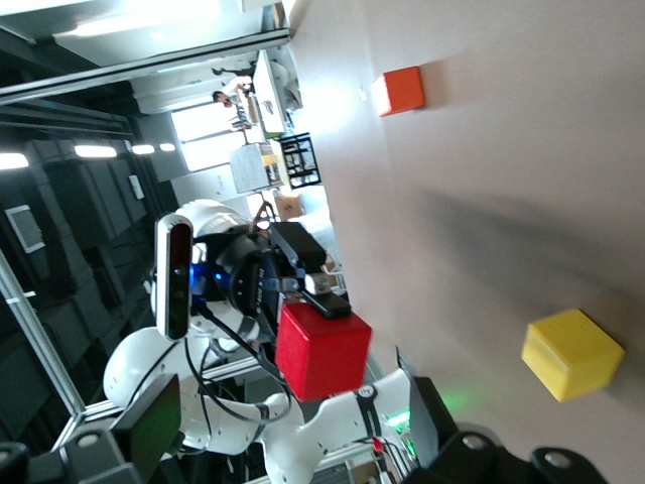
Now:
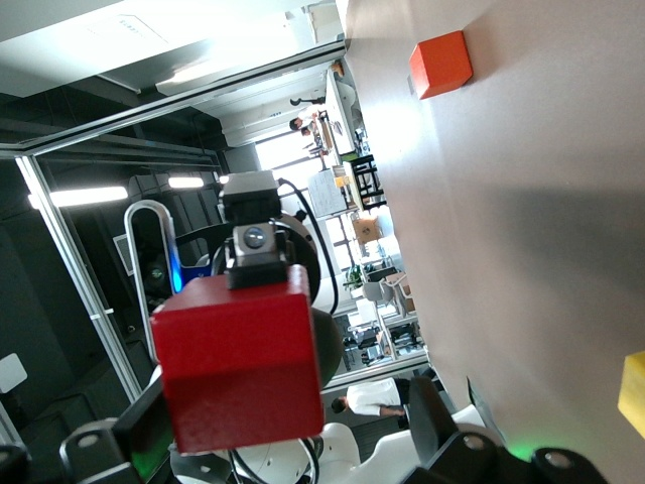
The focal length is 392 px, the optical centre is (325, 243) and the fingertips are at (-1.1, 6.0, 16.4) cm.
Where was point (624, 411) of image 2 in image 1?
[528, 361]
